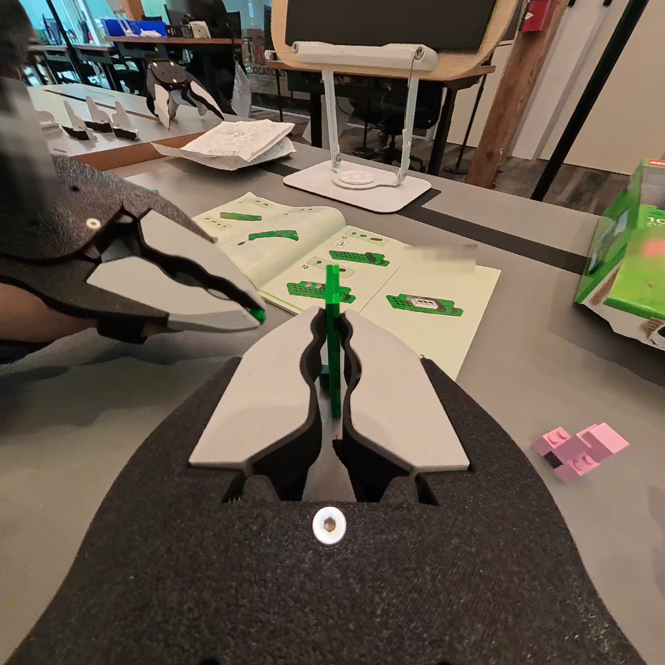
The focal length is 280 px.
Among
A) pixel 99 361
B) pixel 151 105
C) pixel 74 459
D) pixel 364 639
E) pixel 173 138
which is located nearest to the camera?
pixel 364 639

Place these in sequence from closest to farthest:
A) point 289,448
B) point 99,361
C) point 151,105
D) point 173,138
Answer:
point 289,448
point 99,361
point 173,138
point 151,105

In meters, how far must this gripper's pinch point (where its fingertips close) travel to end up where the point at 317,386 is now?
0.079

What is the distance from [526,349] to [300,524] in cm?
24.8

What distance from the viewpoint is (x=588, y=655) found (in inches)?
1.46

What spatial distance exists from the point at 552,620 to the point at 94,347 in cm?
29.6

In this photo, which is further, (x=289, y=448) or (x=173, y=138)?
(x=173, y=138)

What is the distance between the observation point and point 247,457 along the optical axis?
6.4 cm

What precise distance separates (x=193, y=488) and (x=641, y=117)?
13.000 feet

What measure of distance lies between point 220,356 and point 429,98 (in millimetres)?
2537

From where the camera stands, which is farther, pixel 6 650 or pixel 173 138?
pixel 173 138

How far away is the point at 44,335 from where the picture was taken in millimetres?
172

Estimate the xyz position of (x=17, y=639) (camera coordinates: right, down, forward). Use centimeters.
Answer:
(-13.3, 12.9, 11.7)

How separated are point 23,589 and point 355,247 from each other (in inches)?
13.71

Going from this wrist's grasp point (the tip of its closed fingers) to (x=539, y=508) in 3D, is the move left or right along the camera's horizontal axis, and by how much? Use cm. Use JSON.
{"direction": "right", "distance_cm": 4.1}

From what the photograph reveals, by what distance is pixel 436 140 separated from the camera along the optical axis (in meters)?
1.716

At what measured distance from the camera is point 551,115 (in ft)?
8.537

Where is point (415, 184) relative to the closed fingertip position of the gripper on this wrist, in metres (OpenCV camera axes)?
(0.143, -0.246, 0.339)

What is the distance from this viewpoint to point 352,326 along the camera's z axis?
0.112 m

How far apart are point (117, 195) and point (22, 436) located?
16.3cm

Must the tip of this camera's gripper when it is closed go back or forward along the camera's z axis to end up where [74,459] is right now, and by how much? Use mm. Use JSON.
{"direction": "forward", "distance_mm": 25}

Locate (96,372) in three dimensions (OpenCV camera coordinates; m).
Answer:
(-0.179, 0.030, 0.212)

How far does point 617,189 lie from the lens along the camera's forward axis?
2.340 meters

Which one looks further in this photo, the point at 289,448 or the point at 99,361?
the point at 99,361

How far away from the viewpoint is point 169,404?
194 mm

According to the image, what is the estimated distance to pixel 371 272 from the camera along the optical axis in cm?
30.3

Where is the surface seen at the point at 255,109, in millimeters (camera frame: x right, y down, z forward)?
(-1274, -3691, 4613)
